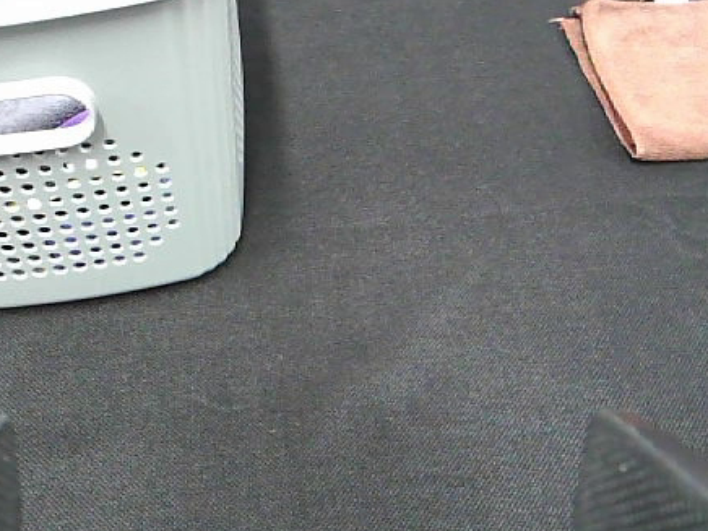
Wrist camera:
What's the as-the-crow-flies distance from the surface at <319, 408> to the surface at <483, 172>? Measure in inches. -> 7.5 inches
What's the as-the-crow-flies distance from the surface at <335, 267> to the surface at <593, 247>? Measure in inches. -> 5.7 inches
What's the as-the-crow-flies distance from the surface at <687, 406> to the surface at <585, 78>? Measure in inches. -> 9.8 inches
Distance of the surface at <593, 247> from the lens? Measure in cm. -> 46.1 centimeters
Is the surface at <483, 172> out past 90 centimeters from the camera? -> No
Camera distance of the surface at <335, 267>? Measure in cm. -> 44.4 centimeters
